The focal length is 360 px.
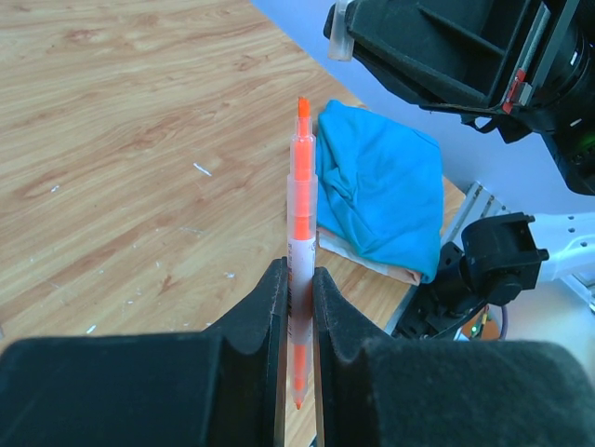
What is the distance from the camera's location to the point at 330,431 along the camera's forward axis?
69 mm

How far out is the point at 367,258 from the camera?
0.444 m

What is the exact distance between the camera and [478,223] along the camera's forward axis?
0.415 m

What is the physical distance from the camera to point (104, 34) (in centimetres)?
50.5

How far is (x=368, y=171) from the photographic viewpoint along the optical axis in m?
0.538

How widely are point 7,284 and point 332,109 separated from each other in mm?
477

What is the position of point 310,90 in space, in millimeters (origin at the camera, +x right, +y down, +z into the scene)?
(14, -241, 644)

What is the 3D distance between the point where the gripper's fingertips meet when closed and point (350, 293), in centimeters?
30.6

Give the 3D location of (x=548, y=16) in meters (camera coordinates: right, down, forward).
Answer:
(0.111, -0.096, 0.163)

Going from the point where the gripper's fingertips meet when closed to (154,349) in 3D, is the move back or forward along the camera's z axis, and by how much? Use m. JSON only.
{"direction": "back", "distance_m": 0.116}

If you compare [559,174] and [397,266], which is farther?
[559,174]

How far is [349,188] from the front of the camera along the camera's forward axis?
485 mm

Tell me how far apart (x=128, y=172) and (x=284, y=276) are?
0.344 meters

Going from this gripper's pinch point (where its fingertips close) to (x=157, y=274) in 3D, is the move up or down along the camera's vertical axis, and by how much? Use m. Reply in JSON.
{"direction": "down", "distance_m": 0.028}

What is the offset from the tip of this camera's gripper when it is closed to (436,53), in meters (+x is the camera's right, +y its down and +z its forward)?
(0.060, -0.095, 0.010)

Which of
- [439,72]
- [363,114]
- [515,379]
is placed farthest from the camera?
[363,114]

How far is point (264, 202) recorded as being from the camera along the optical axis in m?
0.464

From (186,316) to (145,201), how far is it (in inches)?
5.37

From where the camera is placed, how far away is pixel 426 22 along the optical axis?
15.1 cm

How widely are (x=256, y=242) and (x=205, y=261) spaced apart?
0.065 meters

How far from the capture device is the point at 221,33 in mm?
625

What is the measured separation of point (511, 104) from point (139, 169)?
37.5cm

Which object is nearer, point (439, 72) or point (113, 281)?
point (439, 72)

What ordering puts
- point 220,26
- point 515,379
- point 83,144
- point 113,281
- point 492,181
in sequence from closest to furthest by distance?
point 515,379, point 113,281, point 83,144, point 220,26, point 492,181

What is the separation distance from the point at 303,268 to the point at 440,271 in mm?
406

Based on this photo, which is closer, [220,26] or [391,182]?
[391,182]

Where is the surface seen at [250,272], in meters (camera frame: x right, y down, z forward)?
(-0.058, 0.050, 0.403)
